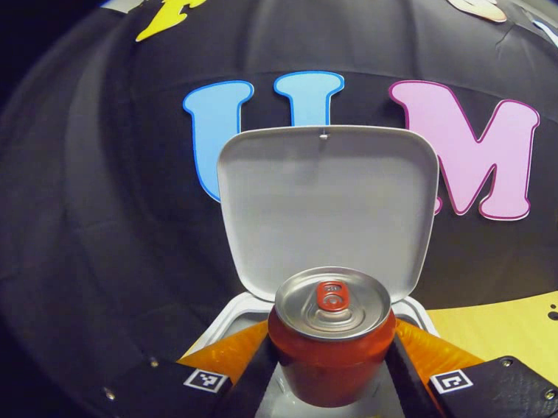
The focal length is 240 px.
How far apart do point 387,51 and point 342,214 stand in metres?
0.410

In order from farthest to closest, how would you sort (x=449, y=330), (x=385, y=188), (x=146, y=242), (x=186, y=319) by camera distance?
(x=186, y=319)
(x=146, y=242)
(x=449, y=330)
(x=385, y=188)

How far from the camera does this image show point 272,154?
0.192m

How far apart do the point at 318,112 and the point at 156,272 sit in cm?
71.0

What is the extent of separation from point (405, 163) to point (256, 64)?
0.408 m

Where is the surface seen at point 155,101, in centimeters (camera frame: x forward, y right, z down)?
(49.0, -33.5, -30.9)

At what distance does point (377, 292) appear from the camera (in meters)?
0.100

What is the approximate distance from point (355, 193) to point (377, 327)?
0.134m

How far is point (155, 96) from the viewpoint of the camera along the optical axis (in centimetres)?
48.7

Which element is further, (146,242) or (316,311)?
(146,242)

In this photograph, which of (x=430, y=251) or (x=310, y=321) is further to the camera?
(x=430, y=251)

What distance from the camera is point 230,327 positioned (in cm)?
21.5

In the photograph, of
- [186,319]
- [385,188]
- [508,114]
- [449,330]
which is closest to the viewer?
[385,188]

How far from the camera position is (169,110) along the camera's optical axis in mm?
483

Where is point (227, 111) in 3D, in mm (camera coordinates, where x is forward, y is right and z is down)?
(441, -115, -225)

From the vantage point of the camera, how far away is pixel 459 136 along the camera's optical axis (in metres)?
0.331

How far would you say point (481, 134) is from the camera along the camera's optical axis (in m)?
0.311

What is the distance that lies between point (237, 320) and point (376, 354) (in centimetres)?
18.3

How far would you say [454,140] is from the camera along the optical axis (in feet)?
1.108

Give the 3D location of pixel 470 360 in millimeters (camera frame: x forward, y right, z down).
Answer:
(55, 78, 76)

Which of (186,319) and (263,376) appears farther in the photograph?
(186,319)

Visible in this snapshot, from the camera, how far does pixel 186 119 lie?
0.477 m

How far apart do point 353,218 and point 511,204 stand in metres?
0.441
